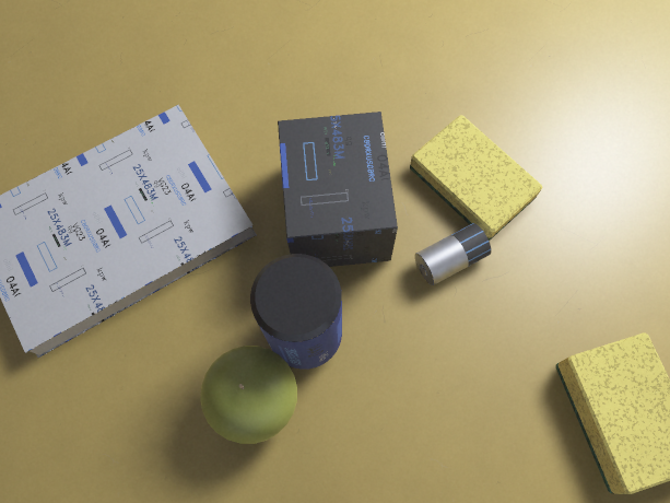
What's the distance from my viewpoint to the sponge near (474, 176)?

58.8 cm

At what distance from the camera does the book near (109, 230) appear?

57.4 cm

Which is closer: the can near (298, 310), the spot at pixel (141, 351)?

The can near (298, 310)

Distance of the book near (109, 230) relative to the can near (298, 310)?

23.0 cm

